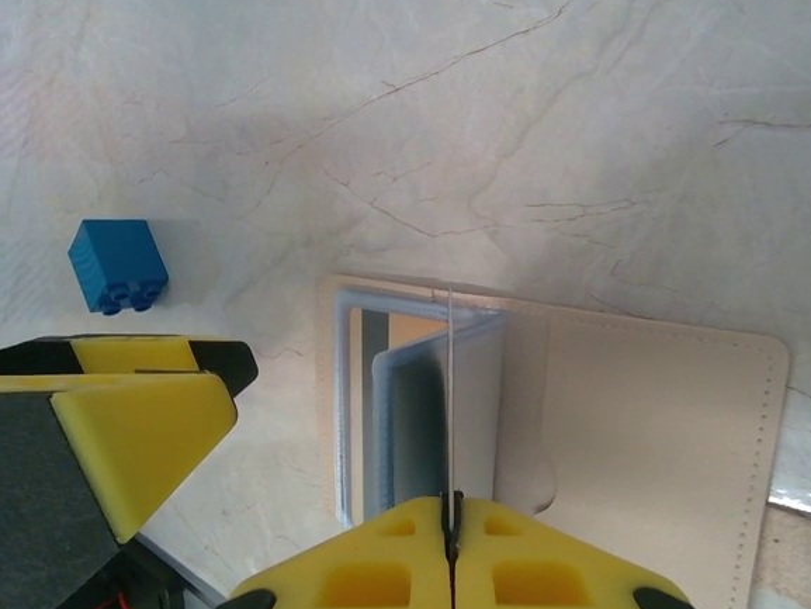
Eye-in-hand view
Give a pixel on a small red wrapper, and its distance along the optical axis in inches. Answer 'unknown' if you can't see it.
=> unknown
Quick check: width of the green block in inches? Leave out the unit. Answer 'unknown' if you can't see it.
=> unknown
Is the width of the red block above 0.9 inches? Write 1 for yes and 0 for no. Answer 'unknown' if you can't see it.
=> unknown
